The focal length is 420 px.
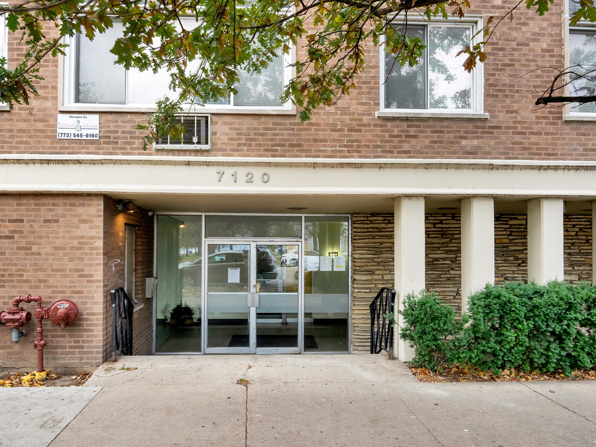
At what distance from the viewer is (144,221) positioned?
27.2 ft

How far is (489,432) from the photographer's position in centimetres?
430

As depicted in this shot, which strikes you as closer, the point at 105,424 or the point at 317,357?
the point at 105,424

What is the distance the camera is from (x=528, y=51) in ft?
24.0

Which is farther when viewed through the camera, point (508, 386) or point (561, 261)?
point (561, 261)

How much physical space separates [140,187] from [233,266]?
2.71 m

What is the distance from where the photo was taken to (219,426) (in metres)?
4.17

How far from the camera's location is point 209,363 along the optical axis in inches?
250

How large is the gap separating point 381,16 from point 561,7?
4691 millimetres

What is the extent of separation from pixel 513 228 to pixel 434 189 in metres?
2.88

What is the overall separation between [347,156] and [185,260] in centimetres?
392

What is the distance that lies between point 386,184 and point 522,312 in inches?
103

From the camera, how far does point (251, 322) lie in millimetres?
8130

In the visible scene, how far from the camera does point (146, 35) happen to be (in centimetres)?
404

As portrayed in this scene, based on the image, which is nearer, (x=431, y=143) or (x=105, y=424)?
(x=105, y=424)

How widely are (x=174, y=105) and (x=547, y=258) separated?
6121 millimetres

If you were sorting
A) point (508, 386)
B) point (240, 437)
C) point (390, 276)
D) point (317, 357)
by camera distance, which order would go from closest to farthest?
1. point (240, 437)
2. point (508, 386)
3. point (317, 357)
4. point (390, 276)

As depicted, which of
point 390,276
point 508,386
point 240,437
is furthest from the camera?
point 390,276

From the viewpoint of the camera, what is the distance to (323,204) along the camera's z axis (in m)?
7.57

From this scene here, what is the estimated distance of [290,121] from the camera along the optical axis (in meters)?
6.69

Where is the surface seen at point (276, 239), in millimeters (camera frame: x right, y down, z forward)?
(-463, 344, 8394)

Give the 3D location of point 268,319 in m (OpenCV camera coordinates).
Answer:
(-0.63, 1.92, 8.27)

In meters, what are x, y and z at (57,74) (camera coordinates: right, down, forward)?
(-3.67, -2.24, 6.24)
